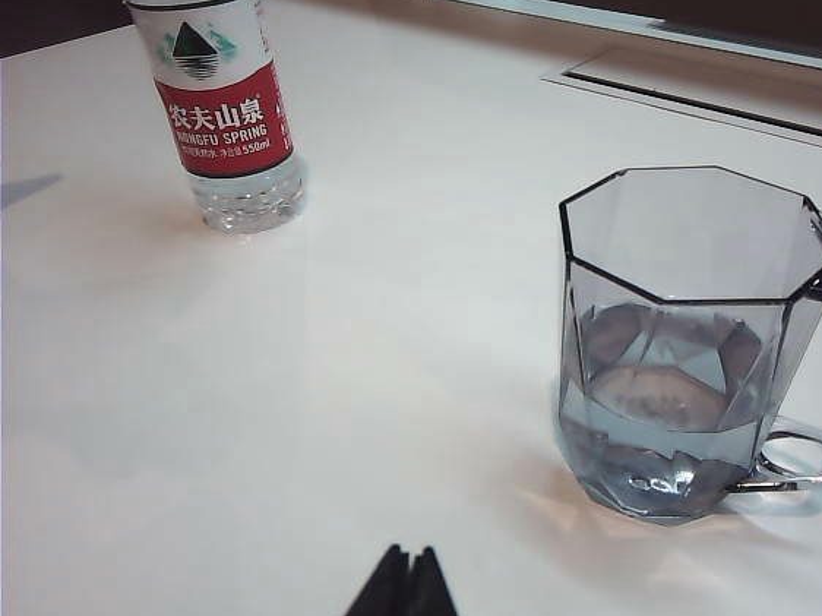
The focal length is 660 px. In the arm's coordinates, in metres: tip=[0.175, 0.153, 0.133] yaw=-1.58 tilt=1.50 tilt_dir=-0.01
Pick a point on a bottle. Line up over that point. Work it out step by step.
Bottle: pixel (217, 107)
Where the gripper would land: below the image
Gap right in the image ≈ -0.135 m
Gap up in the image ≈ 0.294 m
Image right, in the arm's axes = (cos(yaw), sin(yaw)) = (cos(-1.58), sin(-1.58)) = (-0.009, -1.000)
Image up, in the arm's axes = (-sin(yaw), cos(yaw)) = (1.000, -0.009)
Move = gap right · image right + gap up · image up = -0.135 · (-0.009, -1.000) + 0.294 · (1.000, -0.009) = (0.295, 0.132) m
Target = tip + move = (0.175, 0.153) + (0.295, 0.132) = (0.470, 0.285) m
Distance to move = √(0.295² + 0.132²) = 0.323 m
Lined up to begin with (within 0.02 m)? 0.323 ≥ 0.02, so no
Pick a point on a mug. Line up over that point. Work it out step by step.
Mug: pixel (701, 350)
Where the gripper would land: below the image
Gap right in the image ≈ 0.069 m
Gap up in the image ≈ 0.090 m
Image right, in the arm's axes = (cos(yaw), sin(yaw)) = (cos(-1.58), sin(-1.58)) = (-0.009, -1.000)
Image up, in the arm's axes = (-sin(yaw), cos(yaw)) = (1.000, -0.009)
Move = gap right · image right + gap up · image up = 0.069 · (-0.009, -1.000) + 0.090 · (1.000, -0.009) = (0.089, -0.070) m
Target = tip + move = (0.175, 0.153) + (0.089, -0.070) = (0.264, 0.083) m
Distance to move = √(0.089² + (-0.070)²) = 0.113 m
Lined up to begin with (within 0.02 m)? 0.113 ≥ 0.02, so no
